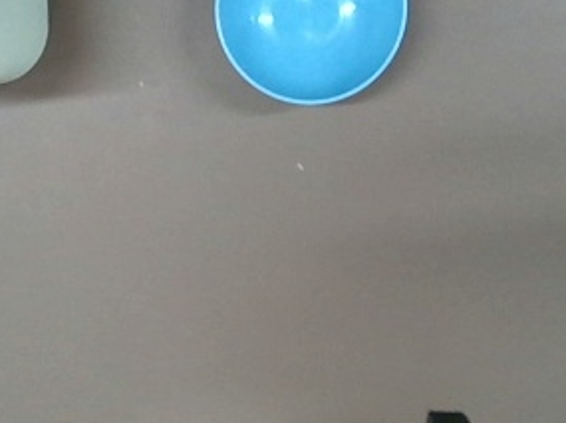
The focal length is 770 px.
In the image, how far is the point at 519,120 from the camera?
60.8cm

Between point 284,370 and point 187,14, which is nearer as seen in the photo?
point 187,14

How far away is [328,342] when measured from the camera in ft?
2.082

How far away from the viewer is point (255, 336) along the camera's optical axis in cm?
63.3

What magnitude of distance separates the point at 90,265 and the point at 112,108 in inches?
5.04

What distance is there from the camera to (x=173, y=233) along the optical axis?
2.025 feet

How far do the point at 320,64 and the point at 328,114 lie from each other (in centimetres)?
4.7

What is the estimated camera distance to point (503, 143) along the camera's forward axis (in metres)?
0.610

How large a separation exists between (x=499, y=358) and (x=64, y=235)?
1.200ft

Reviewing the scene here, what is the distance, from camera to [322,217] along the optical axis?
61.8cm

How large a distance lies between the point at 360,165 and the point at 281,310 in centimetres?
13.3

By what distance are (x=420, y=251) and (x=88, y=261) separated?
0.874 feet

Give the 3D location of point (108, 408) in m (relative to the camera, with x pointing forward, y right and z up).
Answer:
(0.640, -0.145, -0.162)

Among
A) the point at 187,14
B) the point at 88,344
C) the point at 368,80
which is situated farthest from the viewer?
the point at 88,344

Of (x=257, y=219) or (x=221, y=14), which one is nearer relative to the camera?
(x=221, y=14)

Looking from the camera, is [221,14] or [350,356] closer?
[221,14]

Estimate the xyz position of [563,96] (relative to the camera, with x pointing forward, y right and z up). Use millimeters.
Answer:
(605, 218, 90)

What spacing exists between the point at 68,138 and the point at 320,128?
20.0 cm

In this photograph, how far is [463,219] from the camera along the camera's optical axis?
0.620 m

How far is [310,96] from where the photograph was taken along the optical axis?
567 mm

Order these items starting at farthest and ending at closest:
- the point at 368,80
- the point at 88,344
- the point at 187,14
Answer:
the point at 88,344 > the point at 187,14 > the point at 368,80

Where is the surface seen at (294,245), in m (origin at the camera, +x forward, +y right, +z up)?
(0.621, 0.009, -0.026)

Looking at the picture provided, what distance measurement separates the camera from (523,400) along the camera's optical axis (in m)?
0.646
